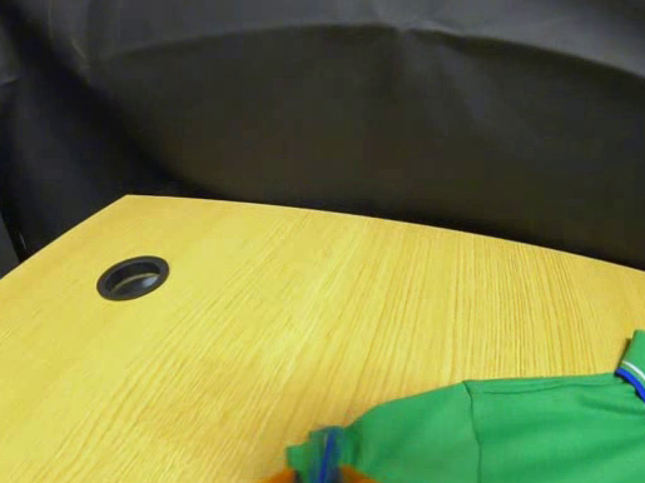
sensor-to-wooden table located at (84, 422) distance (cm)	14.0
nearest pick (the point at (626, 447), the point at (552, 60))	point at (626, 447)
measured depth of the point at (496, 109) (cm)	27.1
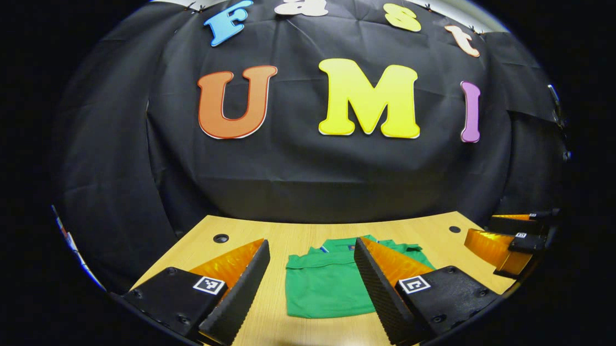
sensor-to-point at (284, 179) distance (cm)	58.4
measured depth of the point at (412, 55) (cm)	45.6
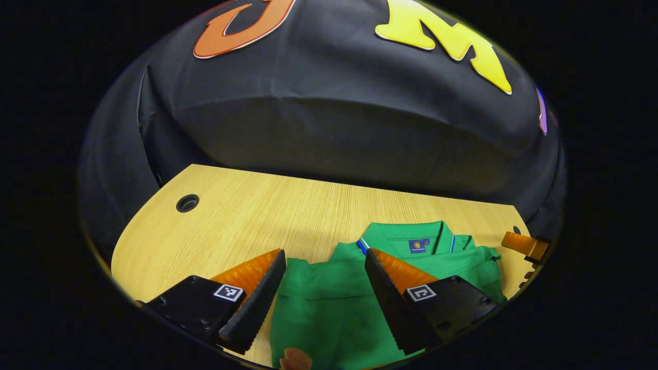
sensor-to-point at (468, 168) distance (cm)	28.3
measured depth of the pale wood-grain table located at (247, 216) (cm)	23.5
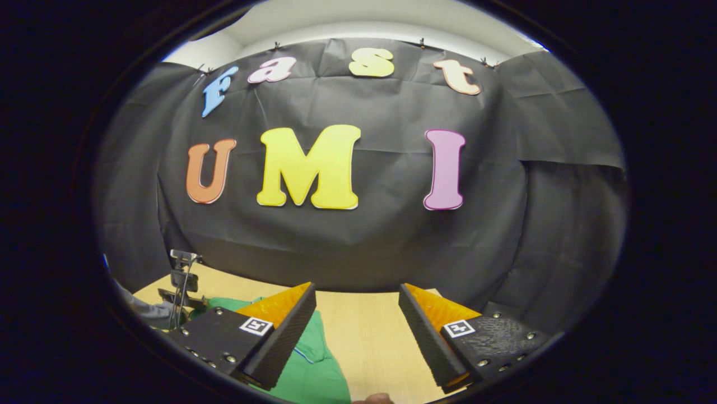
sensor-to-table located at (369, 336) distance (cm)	35.8
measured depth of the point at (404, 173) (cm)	57.3
